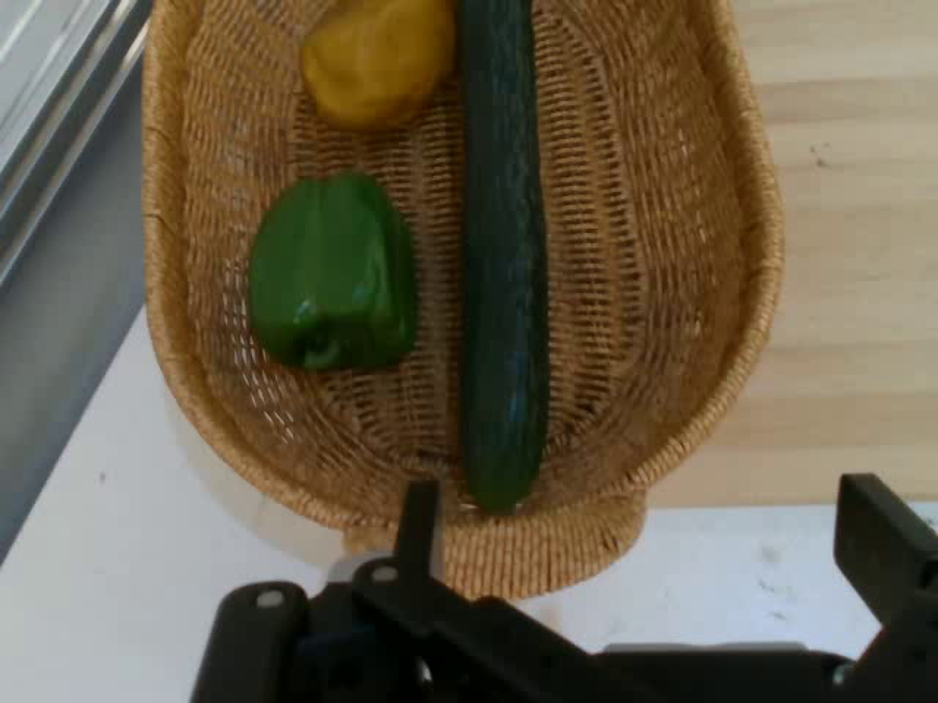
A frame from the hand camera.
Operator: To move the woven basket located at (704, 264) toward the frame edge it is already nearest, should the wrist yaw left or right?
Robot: left
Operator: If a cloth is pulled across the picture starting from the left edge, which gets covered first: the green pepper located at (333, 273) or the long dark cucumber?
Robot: the green pepper
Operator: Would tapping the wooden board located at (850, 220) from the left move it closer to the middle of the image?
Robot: no
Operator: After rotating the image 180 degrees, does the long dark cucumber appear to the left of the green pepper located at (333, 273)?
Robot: yes
